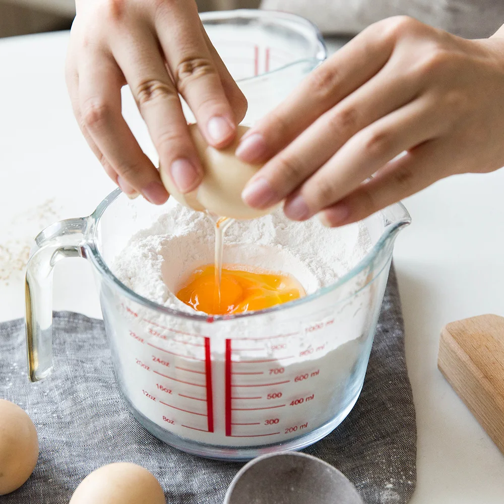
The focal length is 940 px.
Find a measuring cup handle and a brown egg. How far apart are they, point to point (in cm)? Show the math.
Measuring cup handle: pixel (43, 290), depth ≈ 46.4 cm
Brown egg: pixel (218, 180), depth ≈ 41.1 cm
Gap across the image ≈ 10.2 cm
Depth gap = 46.4 − 41.1 = 5.3 cm
Straight-line distance = √(gap across the image² + depth gap²) = √(10.2² + 5.3²) = 11.5 cm
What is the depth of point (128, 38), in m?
0.43
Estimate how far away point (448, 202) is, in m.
0.63
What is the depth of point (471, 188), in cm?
64.4
